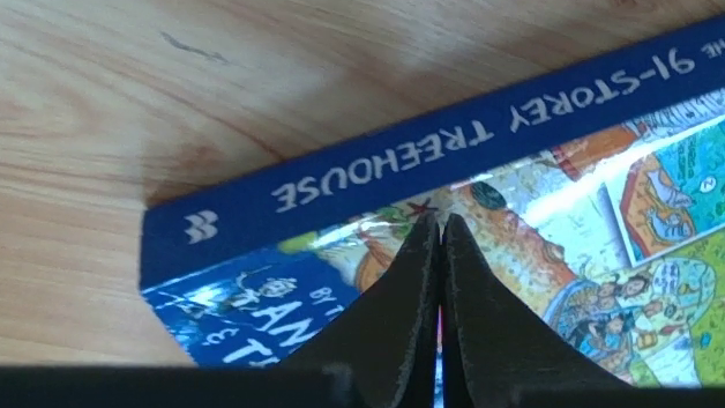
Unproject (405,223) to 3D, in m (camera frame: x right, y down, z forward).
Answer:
(0.009, 0.004, 0.152)

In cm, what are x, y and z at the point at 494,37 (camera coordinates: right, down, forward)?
(2.8, -3.5, 15.2)

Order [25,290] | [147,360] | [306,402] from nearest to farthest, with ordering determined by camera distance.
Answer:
[306,402]
[25,290]
[147,360]

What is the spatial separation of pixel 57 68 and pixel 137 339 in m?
0.086

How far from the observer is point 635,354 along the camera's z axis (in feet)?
0.673

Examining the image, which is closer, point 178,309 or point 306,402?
point 306,402

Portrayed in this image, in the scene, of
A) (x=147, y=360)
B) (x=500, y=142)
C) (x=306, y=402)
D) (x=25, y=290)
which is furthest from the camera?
(x=147, y=360)

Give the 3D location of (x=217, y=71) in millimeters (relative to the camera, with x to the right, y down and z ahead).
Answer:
(-28, -26, 147)

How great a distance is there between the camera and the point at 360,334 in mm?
87

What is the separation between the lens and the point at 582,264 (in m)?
0.173

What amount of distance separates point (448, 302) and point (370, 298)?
10 mm

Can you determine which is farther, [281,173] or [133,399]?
[281,173]

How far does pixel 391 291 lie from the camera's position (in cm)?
10.2

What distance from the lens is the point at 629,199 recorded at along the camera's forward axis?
159mm

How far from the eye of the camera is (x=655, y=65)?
0.149m

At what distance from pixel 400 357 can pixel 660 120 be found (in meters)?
0.091

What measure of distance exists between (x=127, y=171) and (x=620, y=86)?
0.104 m

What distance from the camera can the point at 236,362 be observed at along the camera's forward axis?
17.3 centimetres

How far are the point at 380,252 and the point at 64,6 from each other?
0.075 meters

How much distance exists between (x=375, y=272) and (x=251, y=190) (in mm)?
31

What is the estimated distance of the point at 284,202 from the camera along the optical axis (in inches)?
6.12

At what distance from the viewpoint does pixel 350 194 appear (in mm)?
152

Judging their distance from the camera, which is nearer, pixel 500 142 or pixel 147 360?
pixel 500 142
